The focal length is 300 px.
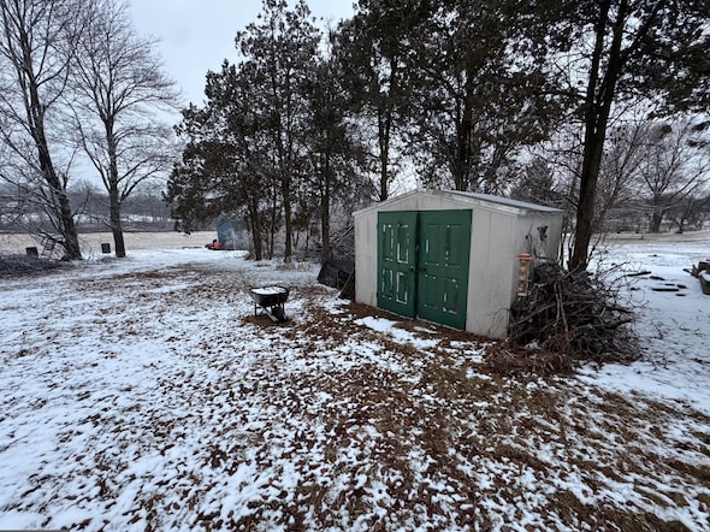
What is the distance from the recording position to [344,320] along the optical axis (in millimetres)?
6334

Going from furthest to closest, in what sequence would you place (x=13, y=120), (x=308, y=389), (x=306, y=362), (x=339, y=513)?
1. (x=13, y=120)
2. (x=306, y=362)
3. (x=308, y=389)
4. (x=339, y=513)

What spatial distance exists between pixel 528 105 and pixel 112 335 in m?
8.86

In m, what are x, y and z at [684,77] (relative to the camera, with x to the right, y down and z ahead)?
(5.12, -2.92, 4.64)

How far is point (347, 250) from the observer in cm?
1275

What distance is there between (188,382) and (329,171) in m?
9.90

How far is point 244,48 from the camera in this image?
1217cm

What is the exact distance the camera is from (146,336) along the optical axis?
17.9ft

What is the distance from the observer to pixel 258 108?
12.5m

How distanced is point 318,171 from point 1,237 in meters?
14.0

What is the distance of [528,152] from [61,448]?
1119cm

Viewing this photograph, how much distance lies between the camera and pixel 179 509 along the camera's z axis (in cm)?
210

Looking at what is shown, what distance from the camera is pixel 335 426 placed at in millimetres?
2999

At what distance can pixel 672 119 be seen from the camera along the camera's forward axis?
584 cm

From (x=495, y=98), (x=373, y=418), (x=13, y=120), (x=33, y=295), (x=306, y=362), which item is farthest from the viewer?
(x=13, y=120)

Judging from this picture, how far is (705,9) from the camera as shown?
4.68 metres

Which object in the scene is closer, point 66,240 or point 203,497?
point 203,497

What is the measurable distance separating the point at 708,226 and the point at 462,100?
45726 millimetres

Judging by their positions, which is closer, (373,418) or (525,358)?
(373,418)

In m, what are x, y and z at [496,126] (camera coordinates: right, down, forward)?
(2.92, -2.85, 6.20)

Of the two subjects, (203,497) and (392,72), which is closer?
(203,497)

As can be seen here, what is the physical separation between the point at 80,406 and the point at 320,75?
1176 centimetres

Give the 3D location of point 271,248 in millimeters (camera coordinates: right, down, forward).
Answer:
(-4800, -985, 17522)
